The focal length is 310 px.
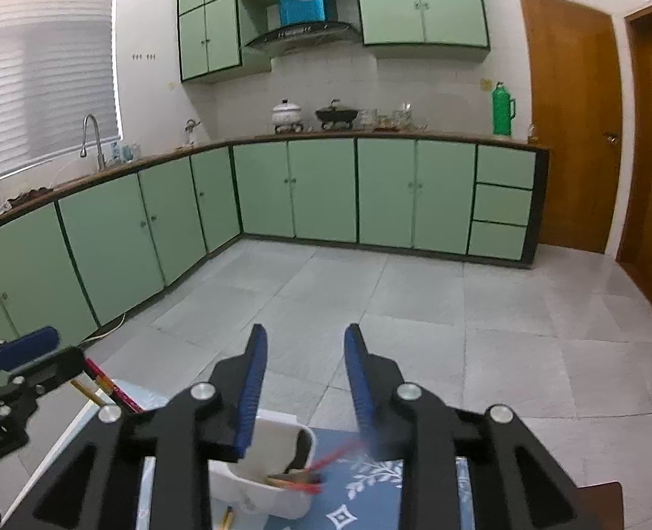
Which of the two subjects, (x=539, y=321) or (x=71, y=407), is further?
(x=539, y=321)

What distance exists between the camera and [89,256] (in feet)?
3.906

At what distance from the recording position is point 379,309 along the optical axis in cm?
151.0

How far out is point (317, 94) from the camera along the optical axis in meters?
2.241

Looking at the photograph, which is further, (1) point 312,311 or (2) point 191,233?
(2) point 191,233

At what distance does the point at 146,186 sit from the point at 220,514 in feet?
5.335

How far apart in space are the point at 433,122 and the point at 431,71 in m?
0.397

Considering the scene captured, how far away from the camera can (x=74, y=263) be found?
1117 mm

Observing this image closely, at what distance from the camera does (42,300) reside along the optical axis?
956 mm

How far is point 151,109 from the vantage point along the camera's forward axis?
75.61 inches

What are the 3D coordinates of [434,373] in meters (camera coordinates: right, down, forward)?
(0.425, 0.421, 1.111)

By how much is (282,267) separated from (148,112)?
1601mm

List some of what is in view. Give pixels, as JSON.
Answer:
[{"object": "blurred red chopstick", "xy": [336, 453]}, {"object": "holder", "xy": [258, 475]}]

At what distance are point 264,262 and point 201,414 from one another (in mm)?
2012

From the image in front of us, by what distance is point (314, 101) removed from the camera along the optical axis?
227.5 centimetres

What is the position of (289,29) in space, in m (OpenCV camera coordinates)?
(-0.215, -1.578, 1.643)

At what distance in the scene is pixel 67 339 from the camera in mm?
1094

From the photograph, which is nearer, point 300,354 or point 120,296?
point 300,354
